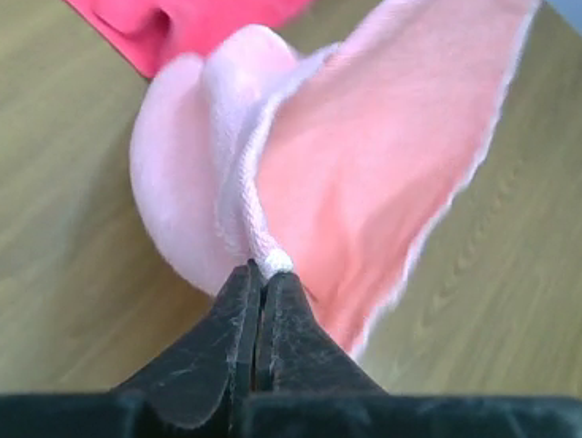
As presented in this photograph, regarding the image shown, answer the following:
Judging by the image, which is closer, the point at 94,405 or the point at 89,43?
the point at 94,405

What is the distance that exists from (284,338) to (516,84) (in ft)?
2.255

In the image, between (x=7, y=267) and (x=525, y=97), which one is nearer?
(x=7, y=267)

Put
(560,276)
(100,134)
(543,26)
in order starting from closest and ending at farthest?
(100,134) → (560,276) → (543,26)

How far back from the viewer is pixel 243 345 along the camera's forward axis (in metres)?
0.096

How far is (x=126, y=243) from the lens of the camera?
467 mm

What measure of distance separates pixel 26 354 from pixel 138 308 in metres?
0.081

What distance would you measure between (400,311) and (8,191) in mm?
330

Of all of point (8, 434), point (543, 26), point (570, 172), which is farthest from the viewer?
point (543, 26)

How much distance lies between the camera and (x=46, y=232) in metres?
0.447

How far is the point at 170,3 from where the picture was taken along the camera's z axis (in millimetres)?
531

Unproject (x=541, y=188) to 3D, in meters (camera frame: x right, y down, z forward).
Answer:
(0.270, -0.033, 0.667)

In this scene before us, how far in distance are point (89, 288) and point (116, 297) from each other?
0.020 meters

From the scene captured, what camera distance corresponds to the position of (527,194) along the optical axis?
655 millimetres

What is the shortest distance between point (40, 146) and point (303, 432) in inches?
18.82

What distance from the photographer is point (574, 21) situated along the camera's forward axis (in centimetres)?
82.6

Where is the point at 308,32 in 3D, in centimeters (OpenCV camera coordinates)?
(1.7, -18.5, 61.3)

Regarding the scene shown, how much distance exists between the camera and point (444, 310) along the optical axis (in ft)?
1.845

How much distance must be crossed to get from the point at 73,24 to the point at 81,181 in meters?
0.142

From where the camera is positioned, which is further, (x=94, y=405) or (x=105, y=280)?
(x=105, y=280)

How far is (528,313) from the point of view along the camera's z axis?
0.599m

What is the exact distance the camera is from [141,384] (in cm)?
8.2

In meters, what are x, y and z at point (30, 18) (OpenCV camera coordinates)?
(-0.211, -0.163, 0.499)
